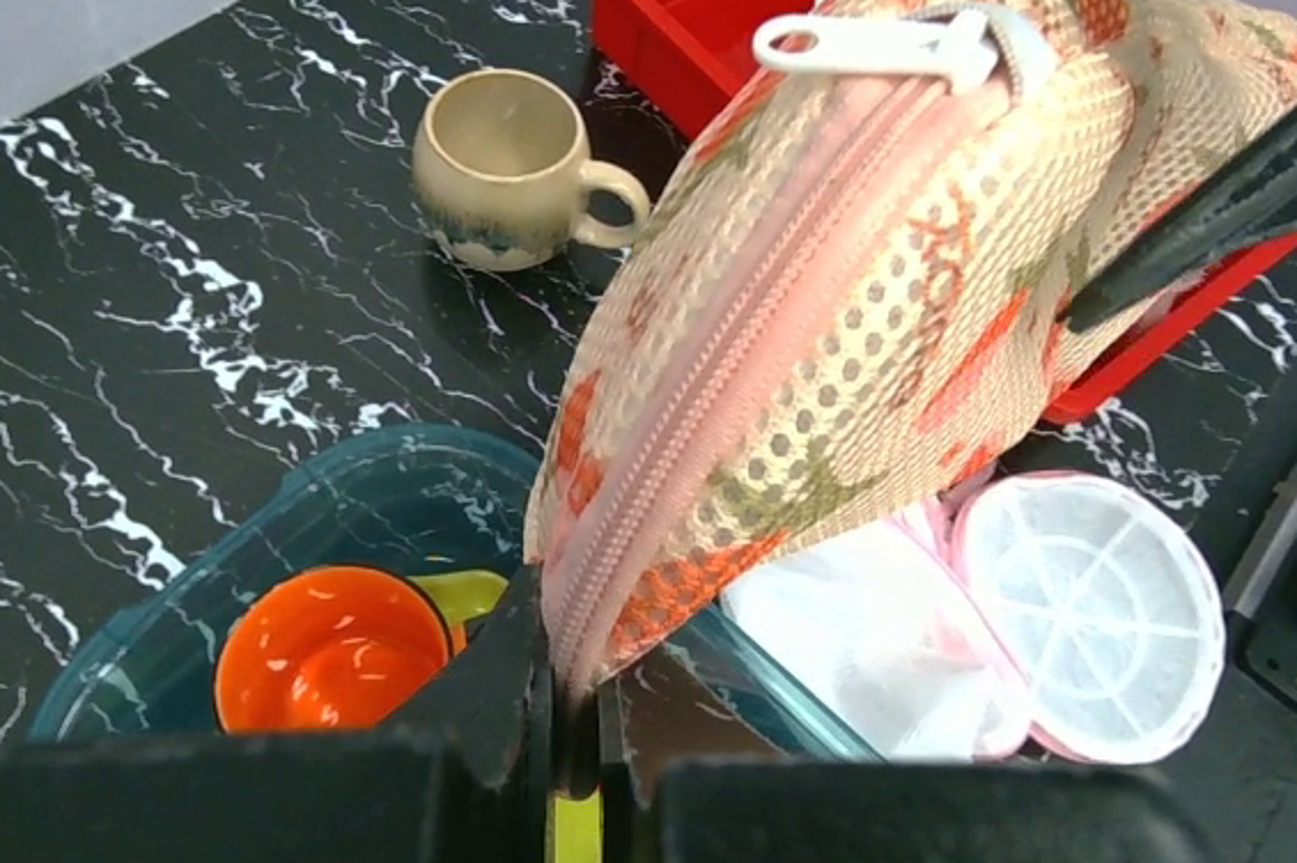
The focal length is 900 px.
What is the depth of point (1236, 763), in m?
0.035
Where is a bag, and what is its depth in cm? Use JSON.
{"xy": [827, 333], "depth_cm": 8.5}
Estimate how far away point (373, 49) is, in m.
0.619
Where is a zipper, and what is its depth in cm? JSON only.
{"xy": [894, 127], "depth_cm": 8.6}
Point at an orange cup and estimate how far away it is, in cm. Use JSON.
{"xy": [336, 643], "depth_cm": 40.5}
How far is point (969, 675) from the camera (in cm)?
39.3
